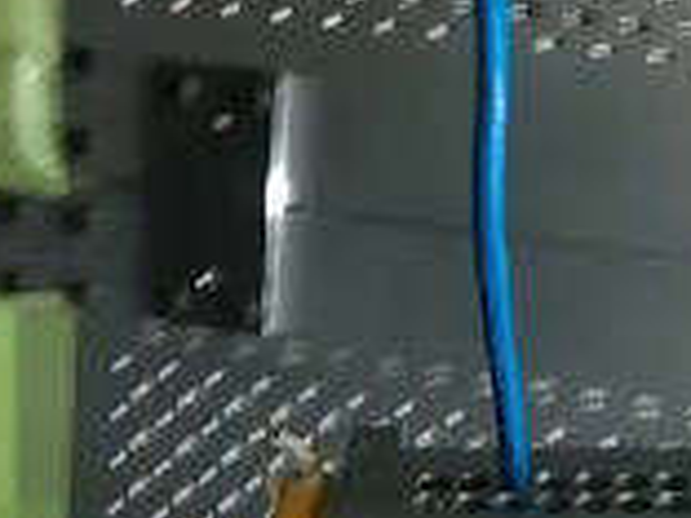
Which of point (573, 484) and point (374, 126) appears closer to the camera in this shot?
point (573, 484)

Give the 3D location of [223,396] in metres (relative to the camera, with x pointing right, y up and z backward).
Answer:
(-0.048, -0.054, -0.535)

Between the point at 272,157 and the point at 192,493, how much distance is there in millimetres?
143

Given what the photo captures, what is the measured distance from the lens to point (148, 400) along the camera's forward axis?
548 mm

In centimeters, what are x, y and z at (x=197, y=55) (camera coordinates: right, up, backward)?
(-5.4, 7.5, -51.5)

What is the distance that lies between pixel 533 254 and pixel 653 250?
0.044 meters

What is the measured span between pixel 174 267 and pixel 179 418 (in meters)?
0.062

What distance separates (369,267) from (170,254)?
0.262 ft

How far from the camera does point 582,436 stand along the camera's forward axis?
1.585 ft

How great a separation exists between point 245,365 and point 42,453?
0.102 m

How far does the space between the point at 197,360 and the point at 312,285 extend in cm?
5.9

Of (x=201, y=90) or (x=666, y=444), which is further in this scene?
(x=201, y=90)

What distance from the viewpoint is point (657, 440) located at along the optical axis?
473 millimetres

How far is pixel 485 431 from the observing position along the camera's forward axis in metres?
0.497

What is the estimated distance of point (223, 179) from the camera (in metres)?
0.515

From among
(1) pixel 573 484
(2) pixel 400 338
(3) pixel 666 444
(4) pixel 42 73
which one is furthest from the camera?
(4) pixel 42 73

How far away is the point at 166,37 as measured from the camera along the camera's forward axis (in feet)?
1.701

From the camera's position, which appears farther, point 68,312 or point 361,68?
point 68,312

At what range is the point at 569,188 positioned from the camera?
18.55 inches

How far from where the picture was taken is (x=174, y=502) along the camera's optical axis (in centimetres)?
55.1

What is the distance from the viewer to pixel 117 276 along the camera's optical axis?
54.3cm

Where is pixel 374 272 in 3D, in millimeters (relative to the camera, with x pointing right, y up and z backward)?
(11, -5, -504)

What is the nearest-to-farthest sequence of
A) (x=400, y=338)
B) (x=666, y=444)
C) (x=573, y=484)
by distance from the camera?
(x=573, y=484) < (x=666, y=444) < (x=400, y=338)
